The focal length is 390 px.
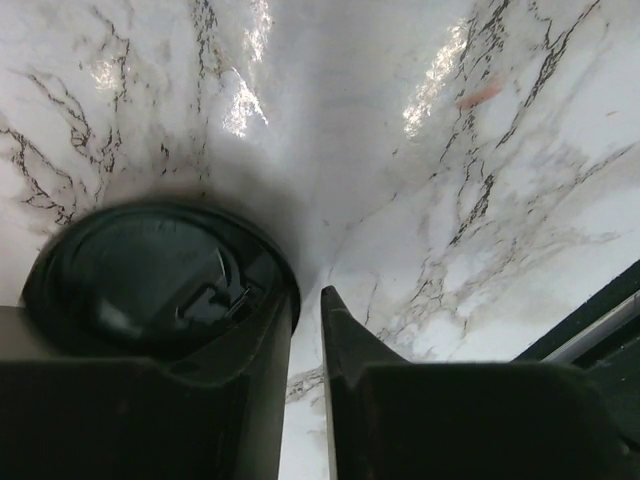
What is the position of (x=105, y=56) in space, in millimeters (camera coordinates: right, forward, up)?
(-65, 115, 56)

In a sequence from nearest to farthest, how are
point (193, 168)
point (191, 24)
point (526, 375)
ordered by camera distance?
1. point (526, 375)
2. point (191, 24)
3. point (193, 168)

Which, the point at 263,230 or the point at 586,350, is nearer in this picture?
the point at 263,230

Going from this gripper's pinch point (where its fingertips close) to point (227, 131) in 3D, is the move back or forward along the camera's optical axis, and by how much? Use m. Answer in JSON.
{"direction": "back", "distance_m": 0.022}

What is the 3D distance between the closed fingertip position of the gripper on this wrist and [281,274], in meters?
0.013

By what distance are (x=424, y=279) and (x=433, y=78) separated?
79mm

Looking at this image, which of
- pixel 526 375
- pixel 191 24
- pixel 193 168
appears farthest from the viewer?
pixel 193 168

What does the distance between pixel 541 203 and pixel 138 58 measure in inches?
5.45

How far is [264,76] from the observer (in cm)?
11.6

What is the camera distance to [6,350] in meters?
0.171

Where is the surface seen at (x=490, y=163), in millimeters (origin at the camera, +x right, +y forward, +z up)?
(55, 128, 27)

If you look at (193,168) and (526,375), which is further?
(193,168)

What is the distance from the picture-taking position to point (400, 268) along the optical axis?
158 millimetres

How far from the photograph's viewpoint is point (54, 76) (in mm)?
120

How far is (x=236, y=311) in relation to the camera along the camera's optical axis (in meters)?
0.159

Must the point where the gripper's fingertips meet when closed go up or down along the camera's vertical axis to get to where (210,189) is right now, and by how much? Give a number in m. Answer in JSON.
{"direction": "up", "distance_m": 0.039}

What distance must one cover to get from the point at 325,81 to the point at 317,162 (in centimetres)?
2.6

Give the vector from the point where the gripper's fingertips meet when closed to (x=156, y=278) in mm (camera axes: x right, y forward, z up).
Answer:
(-58, 2, 6)

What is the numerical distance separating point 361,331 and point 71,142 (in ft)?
0.384

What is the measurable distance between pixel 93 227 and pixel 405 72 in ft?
0.401

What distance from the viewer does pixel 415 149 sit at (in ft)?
0.416

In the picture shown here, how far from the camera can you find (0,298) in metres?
0.186

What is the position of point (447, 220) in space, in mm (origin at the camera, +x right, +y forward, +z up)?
(45, 142, 9)

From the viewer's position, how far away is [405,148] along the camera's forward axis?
0.127 meters

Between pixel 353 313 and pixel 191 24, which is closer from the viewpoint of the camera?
pixel 191 24

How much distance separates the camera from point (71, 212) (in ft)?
0.497

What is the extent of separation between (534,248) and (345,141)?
0.083 meters
